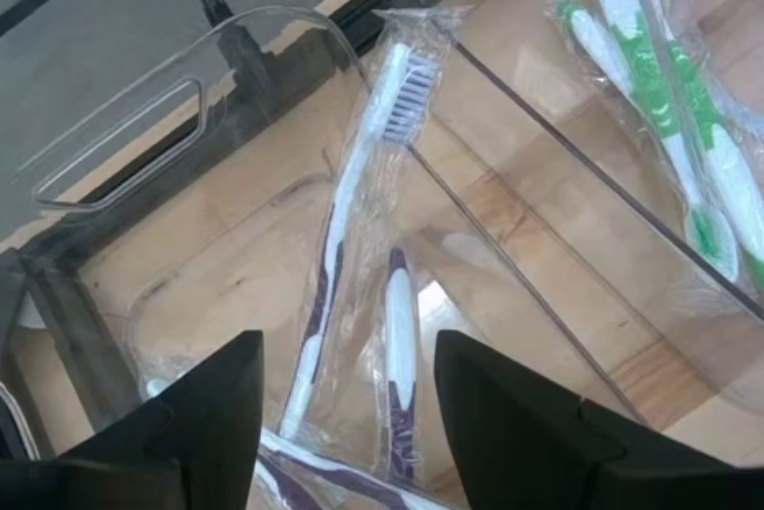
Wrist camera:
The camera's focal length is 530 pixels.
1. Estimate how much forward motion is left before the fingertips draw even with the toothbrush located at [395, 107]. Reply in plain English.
Roughly 2.9 in.
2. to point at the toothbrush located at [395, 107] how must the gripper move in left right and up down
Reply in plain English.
The offset is 0.6 in right and 1.7 in up.
